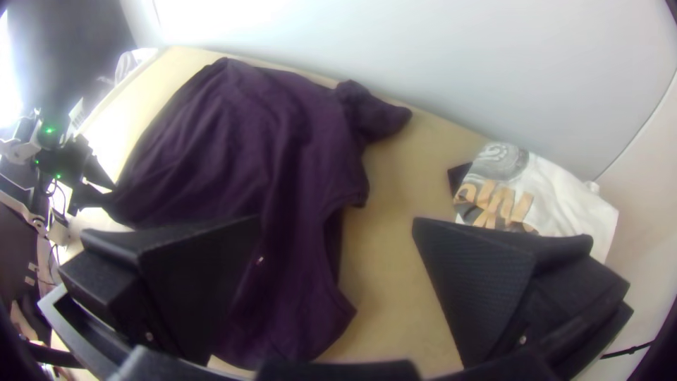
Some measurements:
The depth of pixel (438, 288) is 3.2 inches.
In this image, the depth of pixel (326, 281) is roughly 10.9 inches.
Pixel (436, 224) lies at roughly 3.4 inches from the camera.
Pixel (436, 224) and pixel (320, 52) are 24.5 inches apart.
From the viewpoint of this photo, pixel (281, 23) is 23.0 inches away.
